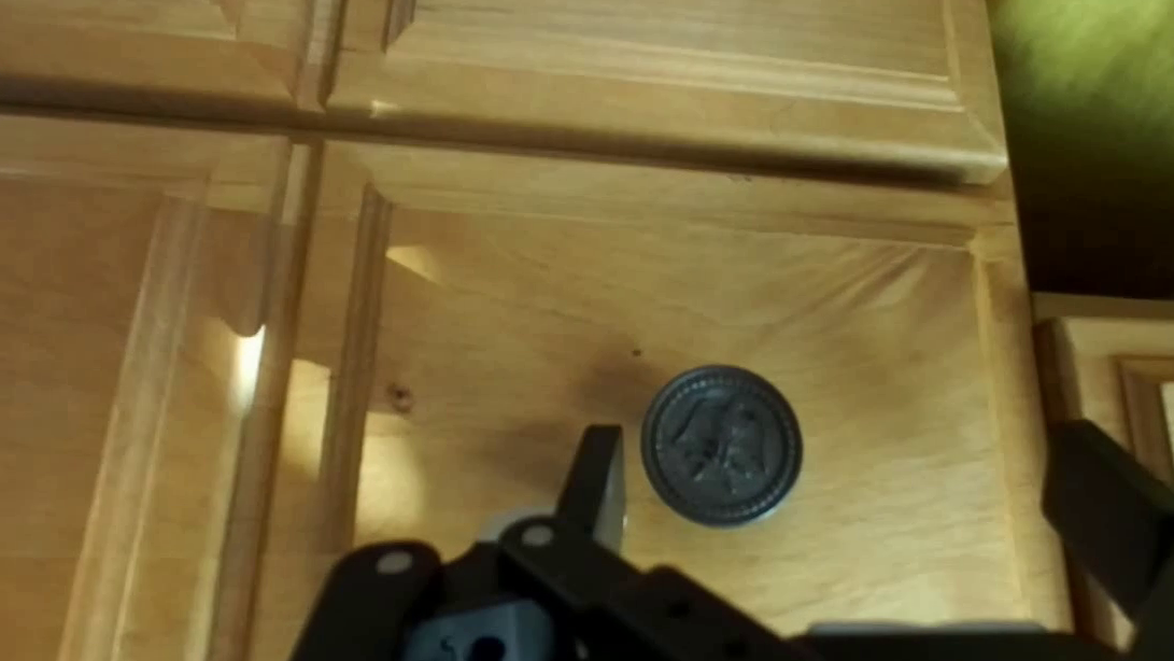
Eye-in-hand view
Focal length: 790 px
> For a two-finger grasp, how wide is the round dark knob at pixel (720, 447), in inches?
1.2
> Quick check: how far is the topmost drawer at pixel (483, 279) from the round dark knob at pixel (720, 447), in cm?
6.5
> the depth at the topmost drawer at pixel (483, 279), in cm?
17.1
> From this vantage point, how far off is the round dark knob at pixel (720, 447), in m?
0.149
